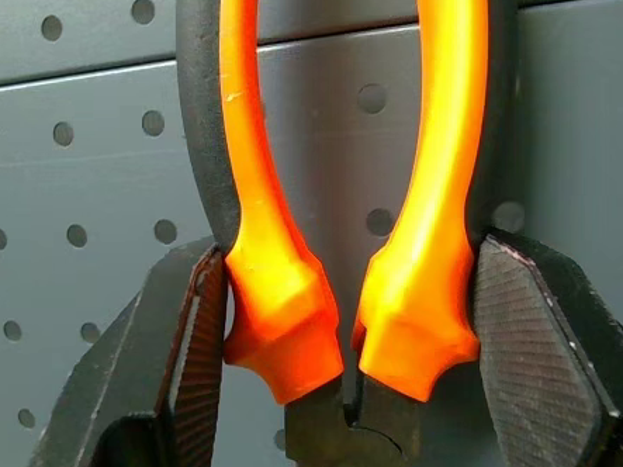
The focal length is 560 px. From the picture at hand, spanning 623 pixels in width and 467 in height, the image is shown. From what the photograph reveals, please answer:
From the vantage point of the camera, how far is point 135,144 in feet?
0.396

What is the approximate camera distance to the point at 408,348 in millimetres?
86

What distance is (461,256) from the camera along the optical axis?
86 millimetres

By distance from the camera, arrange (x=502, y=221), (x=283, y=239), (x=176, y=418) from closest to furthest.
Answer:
(x=176, y=418) → (x=283, y=239) → (x=502, y=221)

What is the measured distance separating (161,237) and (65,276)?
2.9cm

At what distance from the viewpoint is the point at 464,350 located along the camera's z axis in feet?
0.292

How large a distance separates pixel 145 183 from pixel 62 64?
34mm

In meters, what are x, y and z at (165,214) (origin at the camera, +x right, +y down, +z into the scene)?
(-0.033, -0.004, 0.121)

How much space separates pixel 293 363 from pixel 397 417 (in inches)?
0.75

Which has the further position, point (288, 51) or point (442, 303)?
point (288, 51)

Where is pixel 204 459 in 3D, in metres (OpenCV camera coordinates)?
(-0.015, 0.031, 0.076)

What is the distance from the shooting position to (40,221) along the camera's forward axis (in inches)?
5.16

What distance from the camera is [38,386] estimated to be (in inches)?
5.50

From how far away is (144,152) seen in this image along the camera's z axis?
4.74 inches

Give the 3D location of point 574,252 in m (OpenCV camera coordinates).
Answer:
(0.049, 0.004, 0.105)

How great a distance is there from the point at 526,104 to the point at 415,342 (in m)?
0.050

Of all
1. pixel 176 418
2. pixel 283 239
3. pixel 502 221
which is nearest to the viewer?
pixel 176 418

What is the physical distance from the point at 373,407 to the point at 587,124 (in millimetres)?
63

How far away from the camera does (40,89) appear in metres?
0.125

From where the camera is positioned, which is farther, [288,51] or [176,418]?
[288,51]

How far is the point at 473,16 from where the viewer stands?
0.264ft

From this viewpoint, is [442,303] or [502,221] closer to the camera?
[442,303]
